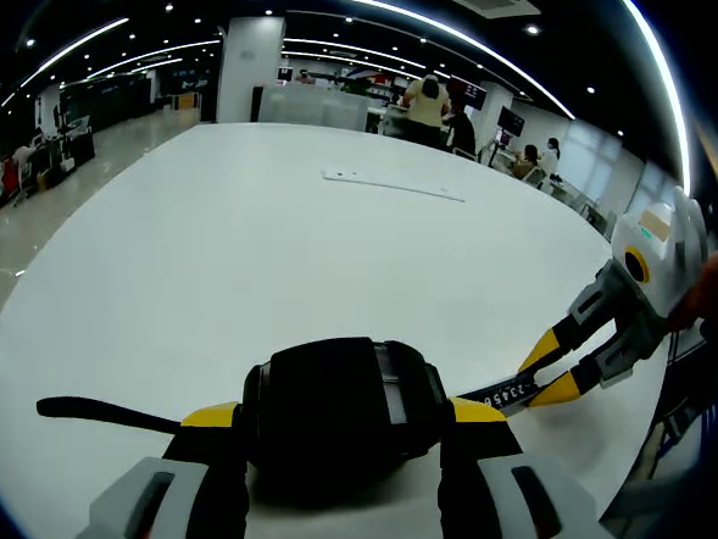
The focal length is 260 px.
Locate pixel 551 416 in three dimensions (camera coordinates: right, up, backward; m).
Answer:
(0.169, -0.125, -0.150)

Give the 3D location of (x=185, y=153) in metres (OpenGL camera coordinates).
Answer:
(-0.393, 0.271, -0.451)

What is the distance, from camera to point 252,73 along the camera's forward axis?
3921mm

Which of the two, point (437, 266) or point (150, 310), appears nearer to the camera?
point (150, 310)

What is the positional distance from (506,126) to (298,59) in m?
5.23

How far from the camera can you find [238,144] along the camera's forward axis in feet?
1.72

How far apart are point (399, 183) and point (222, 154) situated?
0.37 m

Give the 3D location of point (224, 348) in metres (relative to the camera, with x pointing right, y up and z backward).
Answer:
(-0.092, -0.054, -0.155)

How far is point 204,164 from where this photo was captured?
0.40m

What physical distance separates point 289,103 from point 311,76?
537.2 centimetres

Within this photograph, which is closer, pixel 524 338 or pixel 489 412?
pixel 489 412

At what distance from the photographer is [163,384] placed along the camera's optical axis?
0.394 ft

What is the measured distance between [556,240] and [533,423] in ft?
1.70

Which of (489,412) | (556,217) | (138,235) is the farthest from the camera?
(556,217)

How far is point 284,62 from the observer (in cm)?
440.6

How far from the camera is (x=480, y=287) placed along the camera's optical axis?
0.882ft

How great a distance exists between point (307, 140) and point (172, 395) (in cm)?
65.4

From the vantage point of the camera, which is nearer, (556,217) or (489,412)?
(489,412)

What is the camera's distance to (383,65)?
5.01 m

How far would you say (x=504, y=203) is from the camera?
1.893 feet

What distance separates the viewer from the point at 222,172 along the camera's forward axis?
0.38m

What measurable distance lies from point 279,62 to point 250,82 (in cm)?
75.9

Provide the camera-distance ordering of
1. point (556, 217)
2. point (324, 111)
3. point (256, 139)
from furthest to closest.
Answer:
point (324, 111) > point (556, 217) > point (256, 139)
